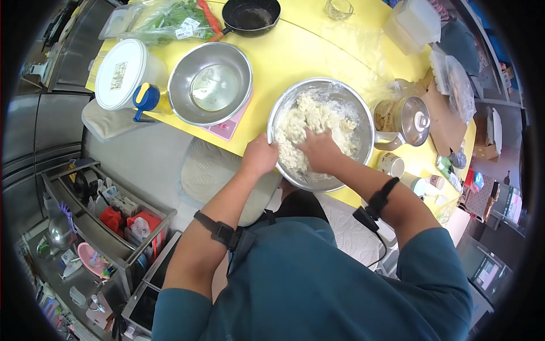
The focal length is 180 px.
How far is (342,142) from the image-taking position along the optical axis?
1.772 feet

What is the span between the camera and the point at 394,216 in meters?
0.266

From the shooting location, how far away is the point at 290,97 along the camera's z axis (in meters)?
0.451

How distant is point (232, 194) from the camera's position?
0.334 meters

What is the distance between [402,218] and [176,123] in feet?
2.175

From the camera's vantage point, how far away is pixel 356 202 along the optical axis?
0.593m

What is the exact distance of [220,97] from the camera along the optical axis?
0.465m

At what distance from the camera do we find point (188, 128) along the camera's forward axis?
0.515 m

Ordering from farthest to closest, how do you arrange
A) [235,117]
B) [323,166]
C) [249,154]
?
1. [235,117]
2. [323,166]
3. [249,154]

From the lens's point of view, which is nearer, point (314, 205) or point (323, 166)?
point (323, 166)

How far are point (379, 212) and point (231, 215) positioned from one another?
30.3cm

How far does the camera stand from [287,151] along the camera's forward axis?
1.579 feet

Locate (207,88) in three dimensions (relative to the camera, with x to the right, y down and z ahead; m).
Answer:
(-0.182, -0.244, 0.460)

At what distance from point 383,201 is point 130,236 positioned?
155.4 centimetres

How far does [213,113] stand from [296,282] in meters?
0.450

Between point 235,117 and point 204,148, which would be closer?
point 235,117

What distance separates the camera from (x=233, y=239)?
0.306 m

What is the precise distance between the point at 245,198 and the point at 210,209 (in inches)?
2.93

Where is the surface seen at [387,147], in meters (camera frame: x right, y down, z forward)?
(0.363, -0.068, 0.438)

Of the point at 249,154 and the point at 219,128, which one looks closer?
the point at 249,154

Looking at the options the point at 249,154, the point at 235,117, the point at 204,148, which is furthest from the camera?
the point at 204,148

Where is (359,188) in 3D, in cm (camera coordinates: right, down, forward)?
(20.0, 4.1, 34.5)

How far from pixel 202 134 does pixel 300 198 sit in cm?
51.7
